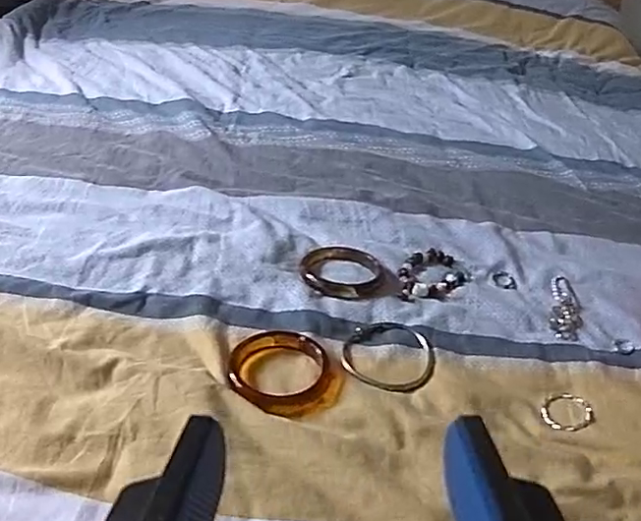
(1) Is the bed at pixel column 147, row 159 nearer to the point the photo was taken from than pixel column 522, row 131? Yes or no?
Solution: Yes.
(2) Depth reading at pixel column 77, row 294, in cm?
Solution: 48
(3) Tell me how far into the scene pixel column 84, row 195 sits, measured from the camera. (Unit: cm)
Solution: 61
